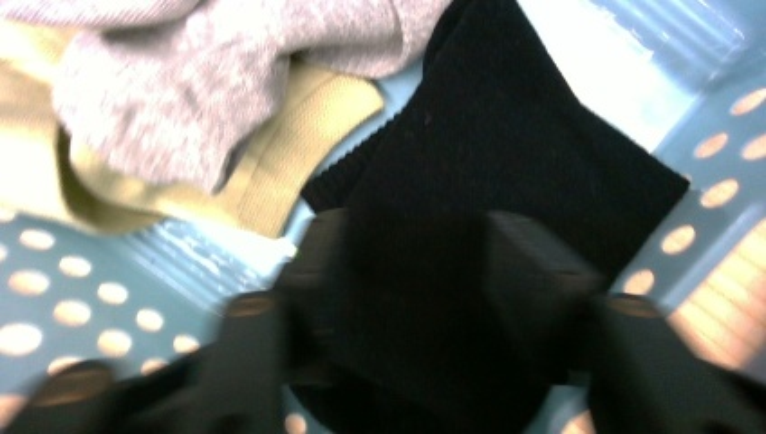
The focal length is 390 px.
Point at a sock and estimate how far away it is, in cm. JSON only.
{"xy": [495, 143], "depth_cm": 10.8}
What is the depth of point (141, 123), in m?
0.105
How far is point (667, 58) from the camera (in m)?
0.128
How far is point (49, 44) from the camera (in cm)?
12.9
